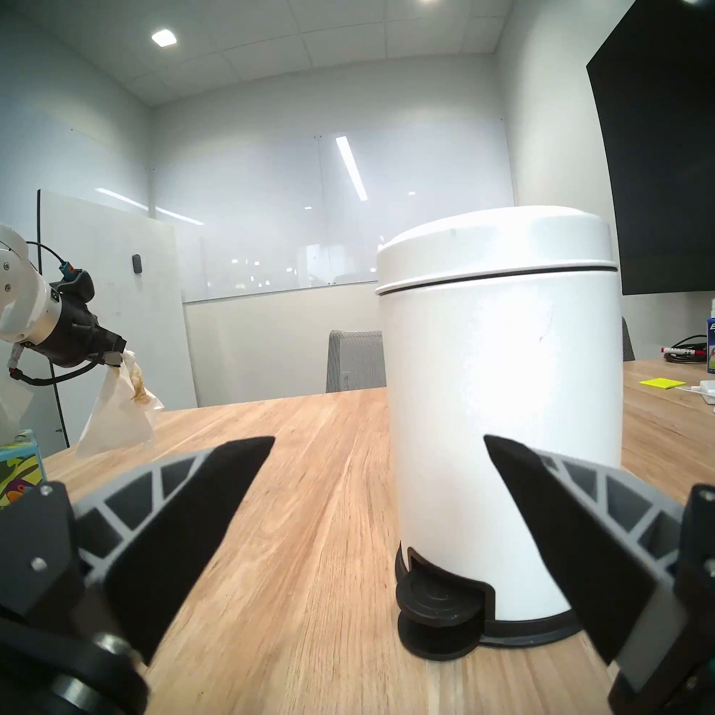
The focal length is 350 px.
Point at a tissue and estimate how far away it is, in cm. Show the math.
Pixel: (120, 414)
Opposite edges: (96, 400), (154, 425)
Size in pixels = sqrt((154 - 96)^2 + (425 - 400)^2) = 63 px
Real size ≈ 8.9 cm
Distance from the camera = focal length * real size / size in pixels = 350 * 8.9 / 63 = 49.4 cm
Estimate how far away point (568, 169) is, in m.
1.77
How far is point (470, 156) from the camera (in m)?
2.64
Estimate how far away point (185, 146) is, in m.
2.77
